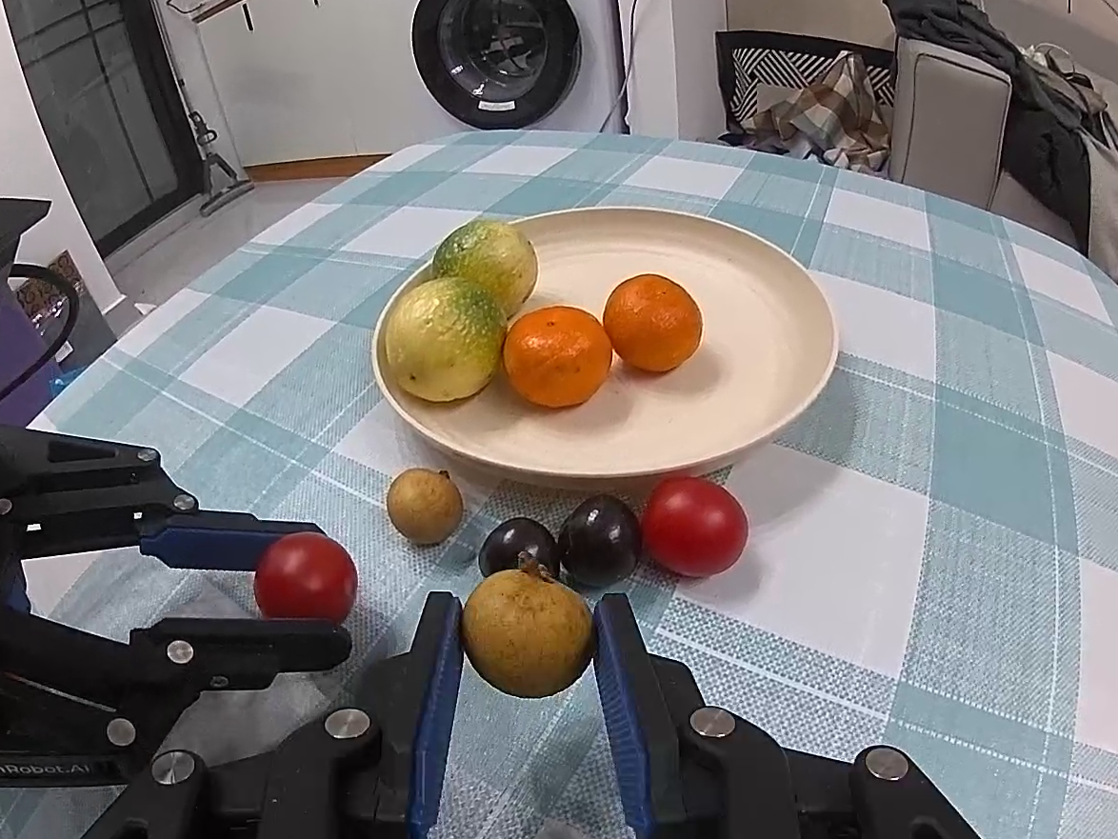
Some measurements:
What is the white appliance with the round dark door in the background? It is a front-loading washing machine.
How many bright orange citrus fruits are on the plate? Two.
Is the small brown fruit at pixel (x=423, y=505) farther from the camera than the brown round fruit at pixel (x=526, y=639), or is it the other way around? The small brown fruit
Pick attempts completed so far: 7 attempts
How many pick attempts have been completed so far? 7 attempts.
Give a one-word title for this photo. Sorting
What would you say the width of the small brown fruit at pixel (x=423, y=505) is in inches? Approximately 1.0 inches
